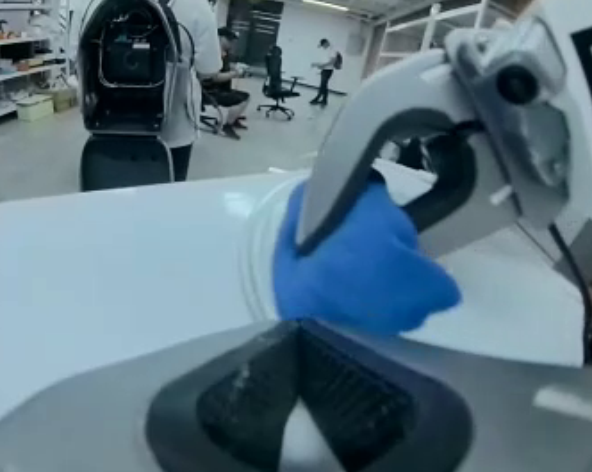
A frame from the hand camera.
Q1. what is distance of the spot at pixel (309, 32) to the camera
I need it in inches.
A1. 155.7 inches

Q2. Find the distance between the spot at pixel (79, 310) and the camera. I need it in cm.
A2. 10.9 centimeters

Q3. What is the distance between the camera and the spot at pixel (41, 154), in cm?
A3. 186.8 centimeters

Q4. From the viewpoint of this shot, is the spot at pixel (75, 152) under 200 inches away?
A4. yes

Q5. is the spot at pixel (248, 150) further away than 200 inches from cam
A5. no

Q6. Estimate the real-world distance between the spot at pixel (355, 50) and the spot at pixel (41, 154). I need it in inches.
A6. 196.4 inches

